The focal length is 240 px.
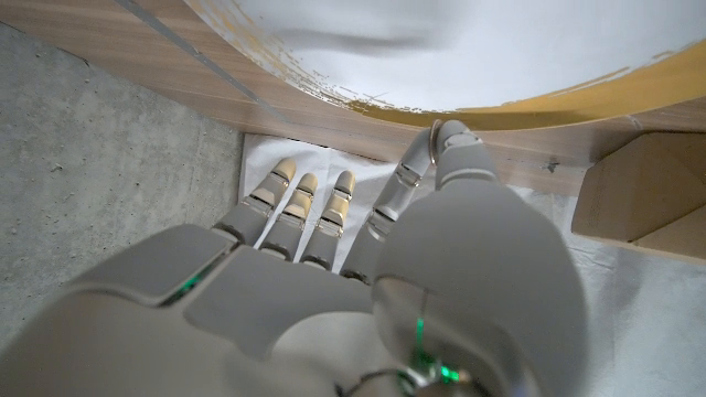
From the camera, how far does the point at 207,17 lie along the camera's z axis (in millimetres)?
141

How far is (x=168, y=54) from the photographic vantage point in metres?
0.247

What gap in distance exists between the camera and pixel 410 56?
15.5 centimetres

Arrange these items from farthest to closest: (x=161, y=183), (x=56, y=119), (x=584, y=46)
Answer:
(x=161, y=183) > (x=56, y=119) > (x=584, y=46)

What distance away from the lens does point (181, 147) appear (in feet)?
1.644

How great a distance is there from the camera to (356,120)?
0.331 metres

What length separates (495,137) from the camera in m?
0.286

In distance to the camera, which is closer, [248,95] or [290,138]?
[248,95]

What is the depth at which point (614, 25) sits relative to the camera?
10.6 cm

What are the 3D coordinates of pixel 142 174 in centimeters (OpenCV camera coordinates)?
(-36.3, -4.8, 43.2)

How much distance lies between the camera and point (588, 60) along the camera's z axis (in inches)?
4.98

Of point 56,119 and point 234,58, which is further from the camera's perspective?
point 56,119

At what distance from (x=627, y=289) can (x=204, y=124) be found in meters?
1.066

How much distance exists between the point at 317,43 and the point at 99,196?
0.424m

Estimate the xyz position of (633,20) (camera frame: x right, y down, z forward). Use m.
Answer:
(0.118, -0.070, 0.101)

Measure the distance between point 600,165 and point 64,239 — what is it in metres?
0.680

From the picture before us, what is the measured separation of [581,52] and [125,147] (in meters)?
0.548

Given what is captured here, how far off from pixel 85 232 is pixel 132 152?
13.0cm

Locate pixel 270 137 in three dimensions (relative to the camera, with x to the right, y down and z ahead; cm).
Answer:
(-20.2, -16.1, 63.6)

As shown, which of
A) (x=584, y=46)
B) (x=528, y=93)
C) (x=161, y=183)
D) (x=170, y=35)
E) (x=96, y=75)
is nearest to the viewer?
(x=584, y=46)

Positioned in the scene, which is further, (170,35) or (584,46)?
(170,35)

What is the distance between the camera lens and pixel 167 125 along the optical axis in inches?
18.04

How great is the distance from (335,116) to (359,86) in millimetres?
128
